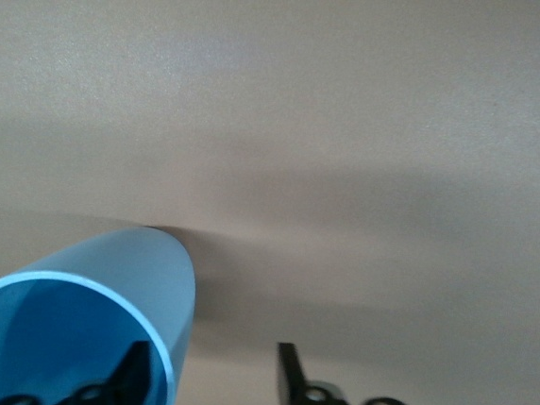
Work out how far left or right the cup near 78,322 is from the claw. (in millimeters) Approximately 71 millimeters left.
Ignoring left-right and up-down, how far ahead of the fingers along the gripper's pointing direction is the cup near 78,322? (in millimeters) 22 millimeters.
